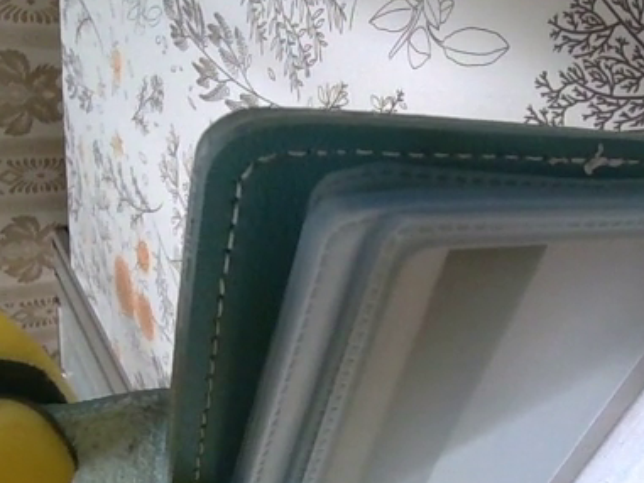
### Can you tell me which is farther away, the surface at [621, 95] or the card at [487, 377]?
the surface at [621, 95]

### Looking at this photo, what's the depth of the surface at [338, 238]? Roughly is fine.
about 62mm

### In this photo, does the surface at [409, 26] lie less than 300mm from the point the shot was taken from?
yep

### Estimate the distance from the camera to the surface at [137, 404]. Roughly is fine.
about 81mm

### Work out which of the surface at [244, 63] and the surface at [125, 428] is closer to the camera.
the surface at [125, 428]

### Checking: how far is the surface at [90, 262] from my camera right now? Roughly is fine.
about 503mm

